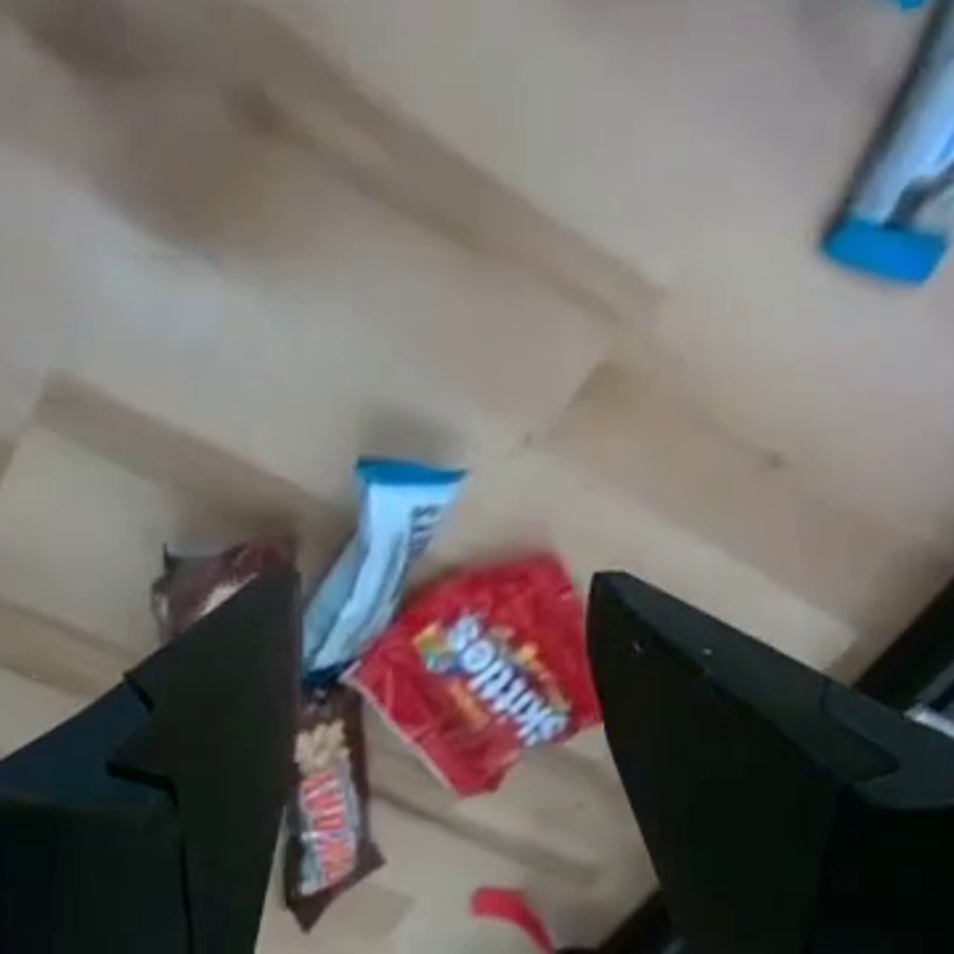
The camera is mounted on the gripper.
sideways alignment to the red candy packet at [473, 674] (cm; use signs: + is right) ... 1.6
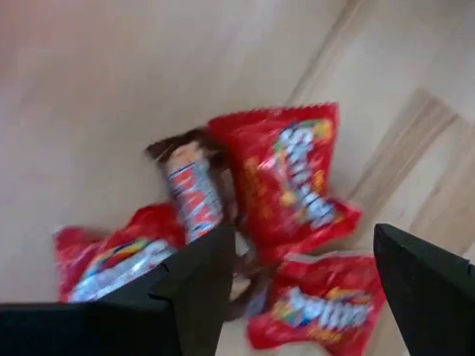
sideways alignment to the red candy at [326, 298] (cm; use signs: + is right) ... 1.5
